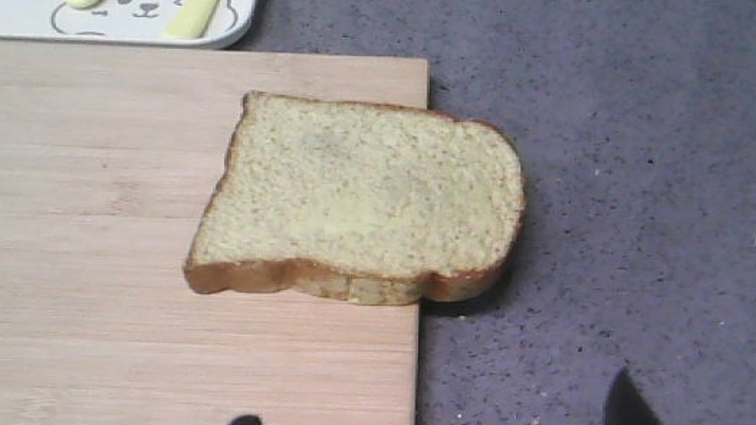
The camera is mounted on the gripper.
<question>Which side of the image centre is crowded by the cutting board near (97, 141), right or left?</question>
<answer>Left.</answer>
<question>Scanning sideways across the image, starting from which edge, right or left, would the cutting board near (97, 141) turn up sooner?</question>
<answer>Left.</answer>
